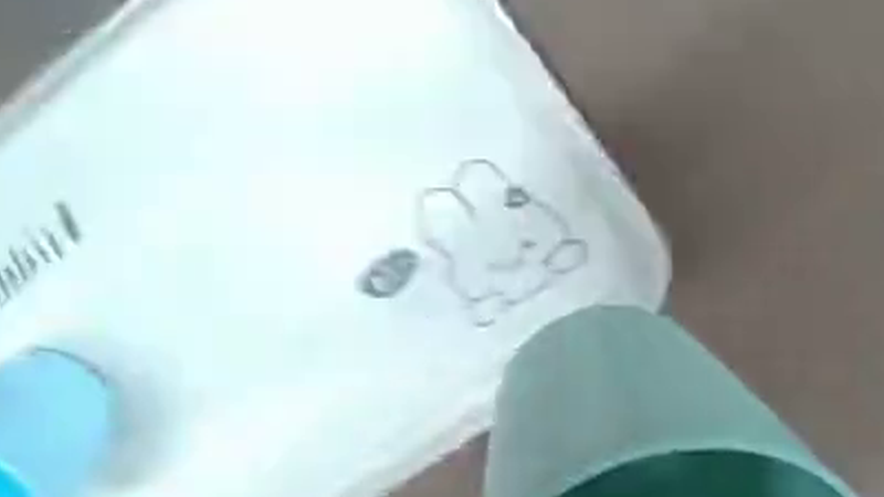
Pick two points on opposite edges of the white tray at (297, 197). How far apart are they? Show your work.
Real size ≈ 22.6 cm
Opposite edges: (77, 48), (392, 485)
Size in pixels = √((392 − 77)² + (485 − 48)²) = 539 px
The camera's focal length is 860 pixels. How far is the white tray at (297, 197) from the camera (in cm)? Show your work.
Depth = focal length × real size / size in pixels = 860 × 22.6 / 539 = 36.1 cm
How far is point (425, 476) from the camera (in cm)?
40.3
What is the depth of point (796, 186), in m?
0.355
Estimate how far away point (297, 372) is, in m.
0.379
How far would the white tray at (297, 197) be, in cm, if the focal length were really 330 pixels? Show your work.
Depth = focal length × real size / size in pixels = 330 × 22.6 / 539 = 13.8 cm
